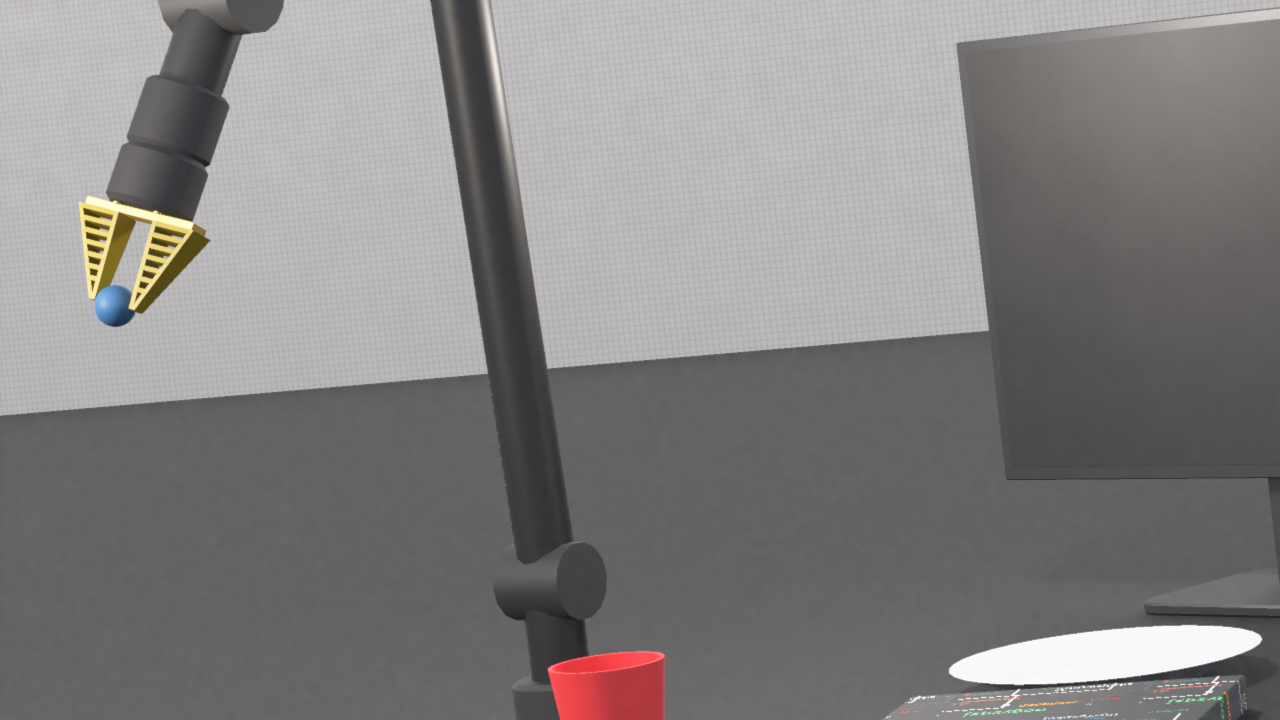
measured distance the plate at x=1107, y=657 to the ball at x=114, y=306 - 0.82 m
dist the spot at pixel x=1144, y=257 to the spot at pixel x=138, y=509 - 2.14 m
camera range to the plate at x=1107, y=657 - 3.24 m
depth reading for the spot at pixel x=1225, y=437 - 3.49 m
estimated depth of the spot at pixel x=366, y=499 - 5.16 m
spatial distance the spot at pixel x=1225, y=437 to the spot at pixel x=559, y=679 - 0.83 m
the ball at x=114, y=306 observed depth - 2.93 m
